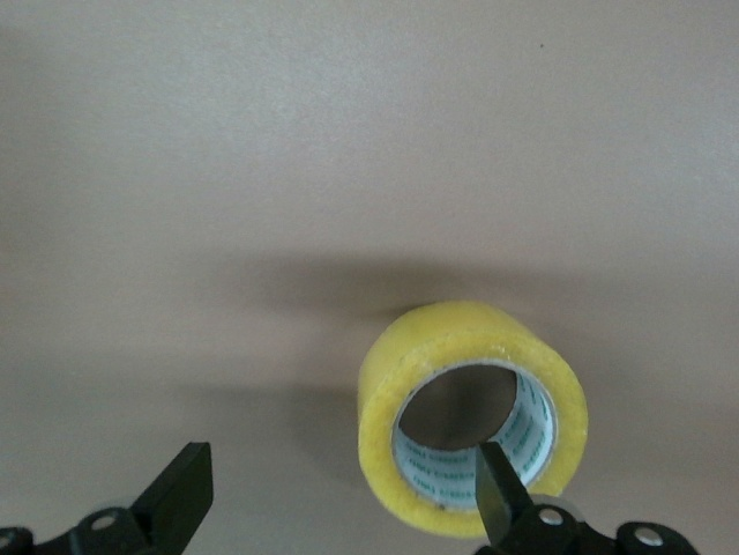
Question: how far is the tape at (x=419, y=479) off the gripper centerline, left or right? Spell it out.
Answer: three centimetres to the right

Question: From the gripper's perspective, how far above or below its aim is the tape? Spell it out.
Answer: three centimetres down

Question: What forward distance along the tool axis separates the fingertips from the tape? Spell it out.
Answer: four centimetres

